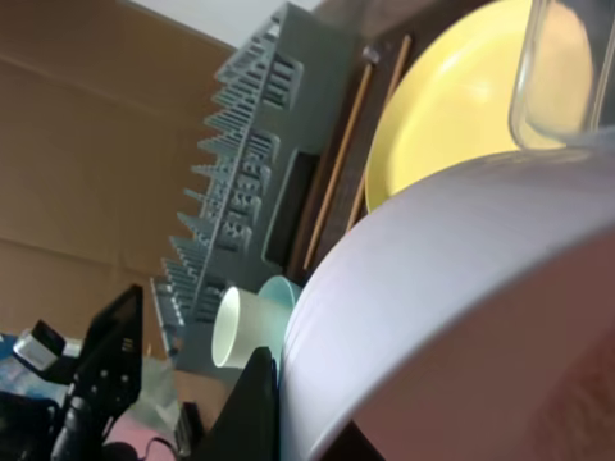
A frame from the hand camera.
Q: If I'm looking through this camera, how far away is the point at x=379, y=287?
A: 7.2 centimeters
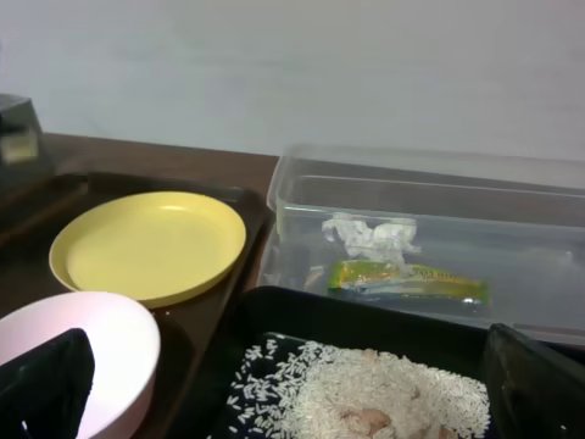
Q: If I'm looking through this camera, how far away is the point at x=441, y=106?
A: 53.5 centimeters
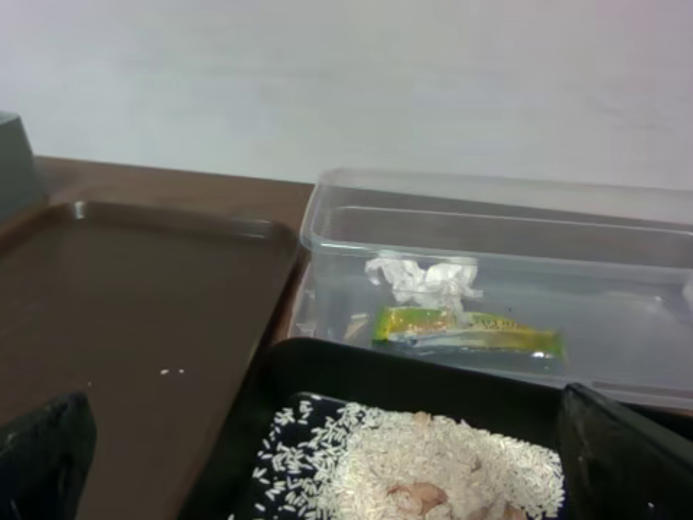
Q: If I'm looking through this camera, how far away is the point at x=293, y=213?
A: 54.0 centimeters
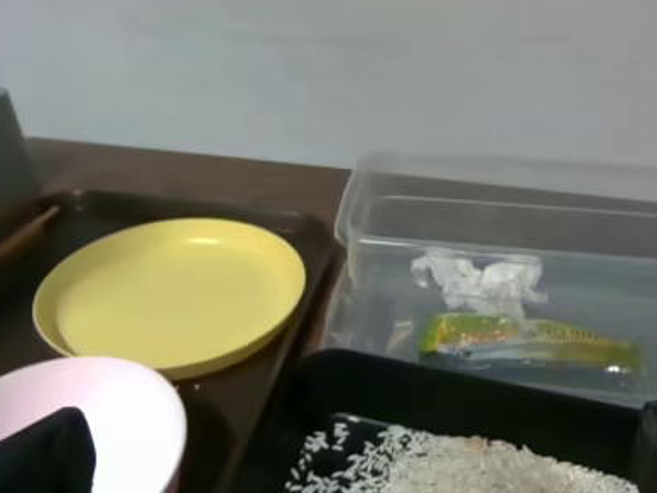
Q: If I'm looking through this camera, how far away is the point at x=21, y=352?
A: 35.8 centimeters
